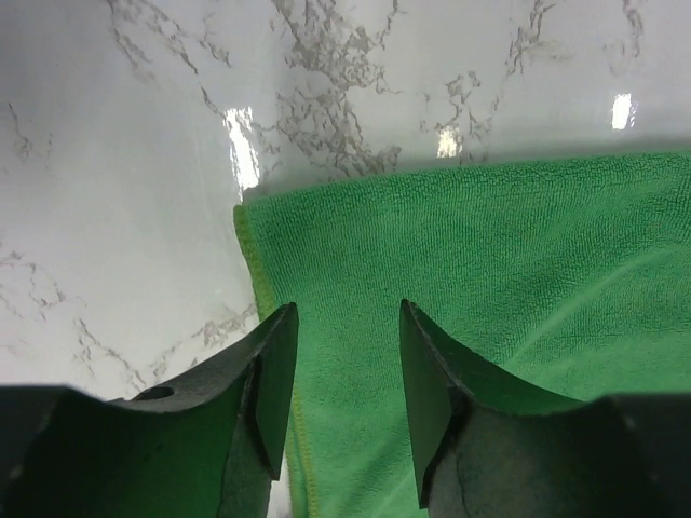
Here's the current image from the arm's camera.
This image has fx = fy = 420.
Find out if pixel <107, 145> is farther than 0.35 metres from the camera no
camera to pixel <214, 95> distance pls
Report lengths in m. Approximately 0.152 metres.
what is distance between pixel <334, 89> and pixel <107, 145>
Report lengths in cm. I'd say 8.7 centimetres.
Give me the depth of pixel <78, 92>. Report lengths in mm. About 149 millimetres from the camera.
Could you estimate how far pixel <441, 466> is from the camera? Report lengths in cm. I'd estimate 8.5 centimetres.
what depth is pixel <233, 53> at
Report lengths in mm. The depth is 146 millimetres.
